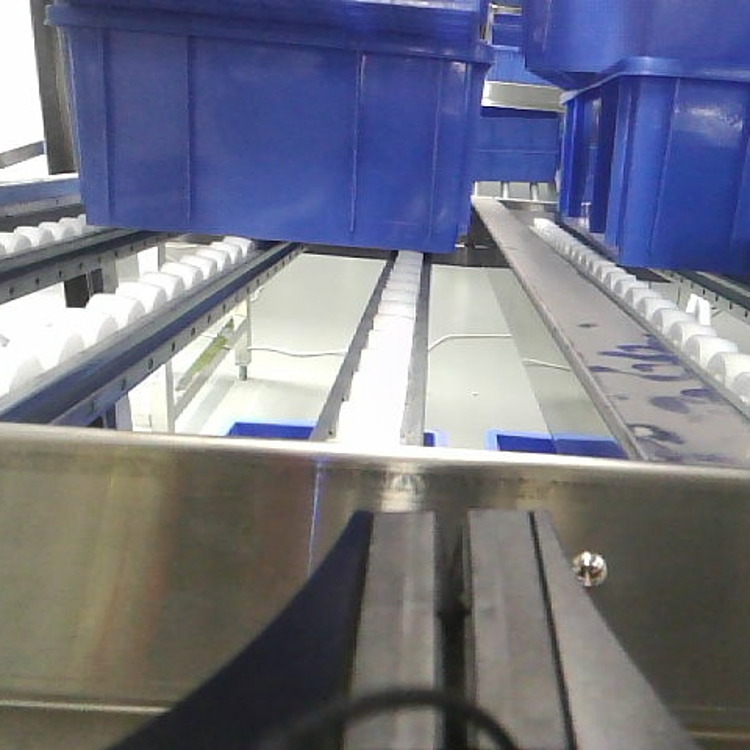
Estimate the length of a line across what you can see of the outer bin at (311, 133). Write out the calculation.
Physical size ≈ 31.3 cm
Opposite edges: (76, 114), (472, 146)
Size in pixels = √((472 − 76)² + (146 − 114)²) = 397 px
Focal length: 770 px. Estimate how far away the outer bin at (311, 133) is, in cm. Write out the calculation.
Depth = focal length × physical size ÷ size in pixels = 770 × 31.3 ÷ 397 = 60.7 cm
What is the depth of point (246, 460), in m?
0.183
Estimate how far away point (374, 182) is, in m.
0.626
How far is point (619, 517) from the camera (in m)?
0.189
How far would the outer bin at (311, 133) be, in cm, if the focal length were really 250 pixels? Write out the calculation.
Depth = focal length × physical size ÷ size in pixels = 250 × 31.3 ÷ 397 = 19.7 cm
